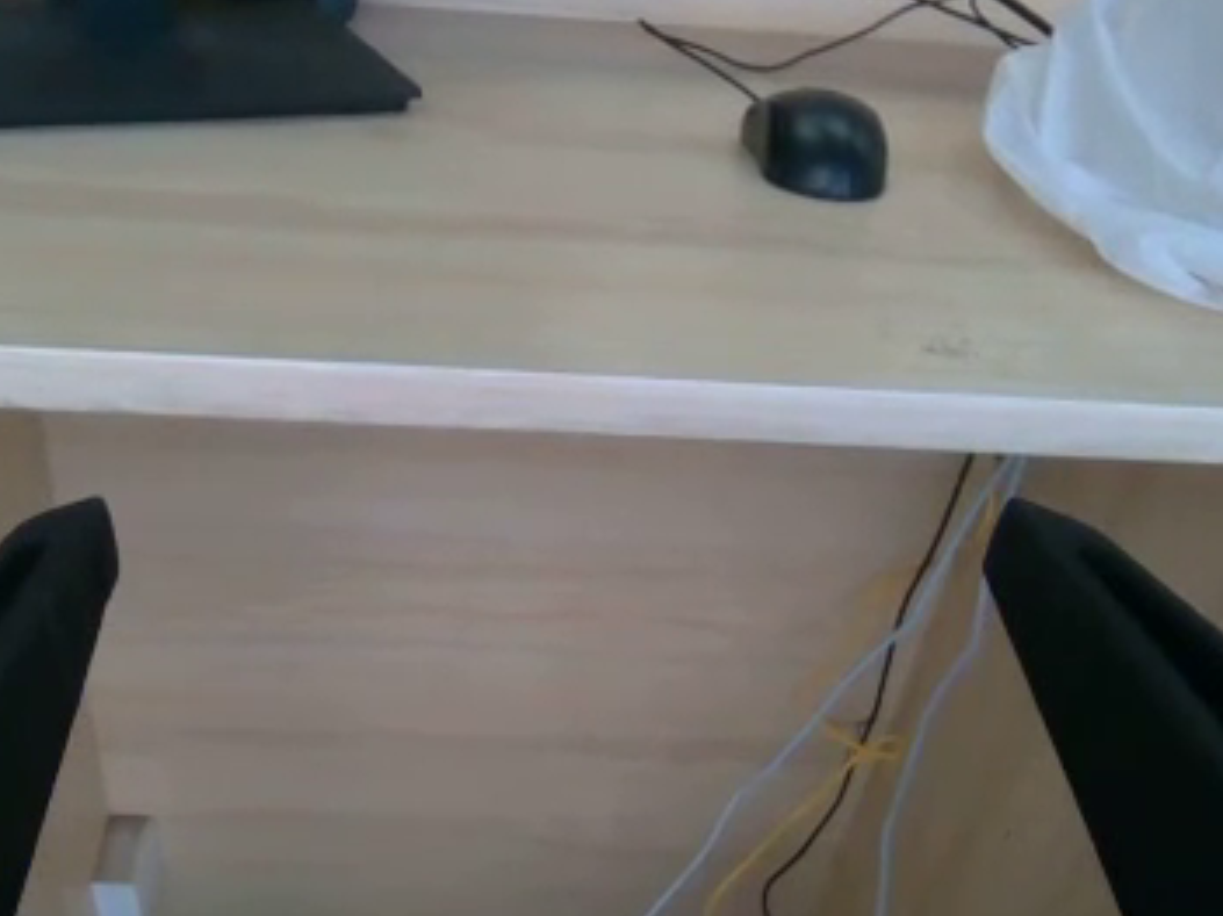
width of the dark mouse in scene - 57 mm
the dark mouse depth from viewpoint - 448 mm
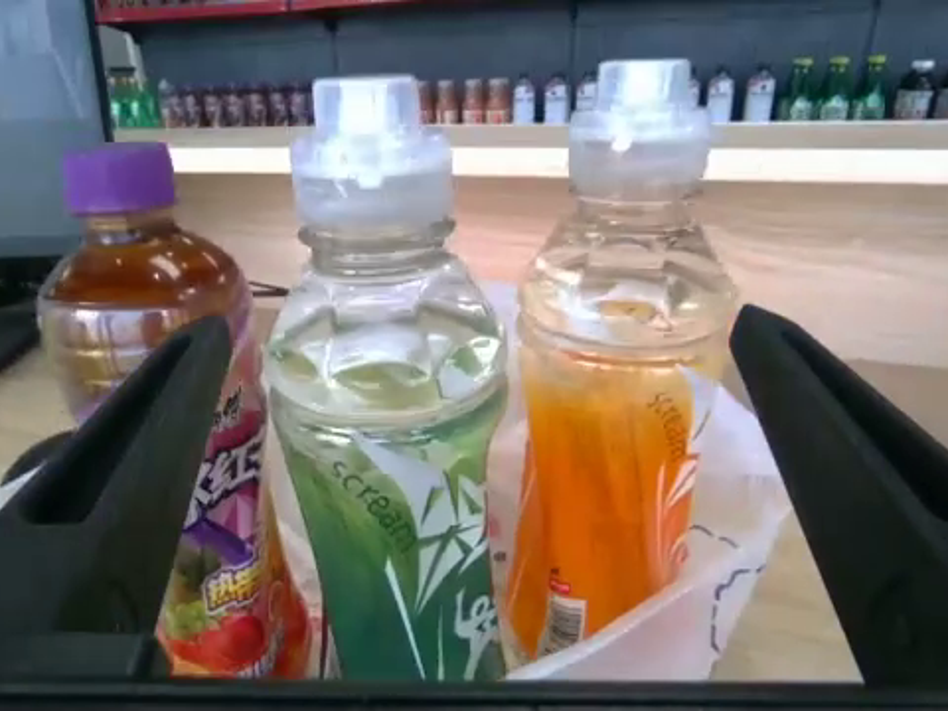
width of the white cap @ x=636, y=139 in scene - 36 mm
the white cap @ x=636, y=139 depth from viewpoint - 167 mm
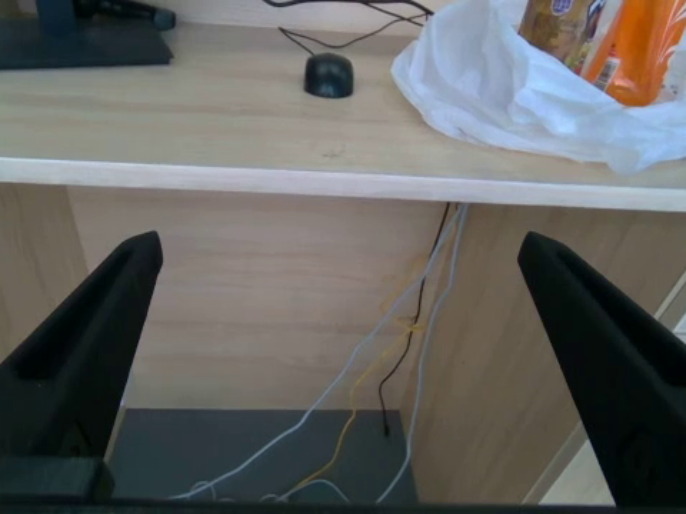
the bottle @ x=626, y=70 depth from viewpoint - 436 mm
